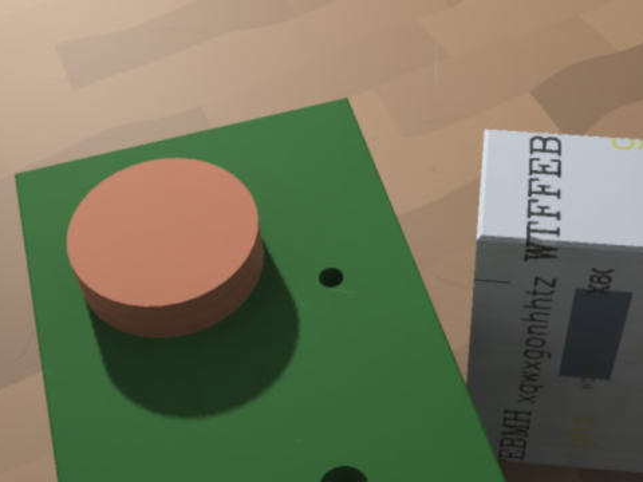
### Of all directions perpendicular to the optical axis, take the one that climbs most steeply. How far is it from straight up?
52°

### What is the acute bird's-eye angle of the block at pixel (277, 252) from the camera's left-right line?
75°

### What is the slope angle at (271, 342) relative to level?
0°

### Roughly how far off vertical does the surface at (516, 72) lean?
90°

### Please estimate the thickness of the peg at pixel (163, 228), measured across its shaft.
39 millimeters

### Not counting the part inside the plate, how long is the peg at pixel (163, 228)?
11 millimeters

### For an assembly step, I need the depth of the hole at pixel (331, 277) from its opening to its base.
6 millimeters

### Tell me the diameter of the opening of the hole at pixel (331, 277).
5 millimeters

